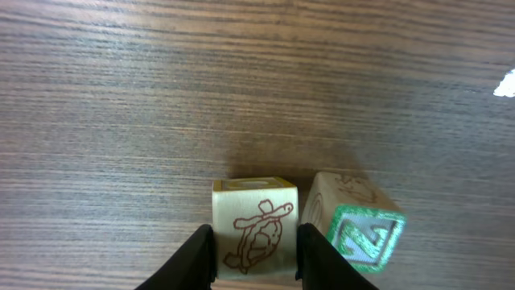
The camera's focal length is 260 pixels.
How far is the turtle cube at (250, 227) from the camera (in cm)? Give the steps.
True size ≈ 2.9 cm
Edges: (213, 229), (296, 226)
Size in the image = sqrt((296 - 213)^2 + (229 - 226)^2) = 83 px
Distance = focal length * true size / size in the image = 260 * 2.9 / 83 = 9.1 cm
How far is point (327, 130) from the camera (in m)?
0.12
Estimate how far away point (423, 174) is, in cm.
13.0
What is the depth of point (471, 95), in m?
0.12
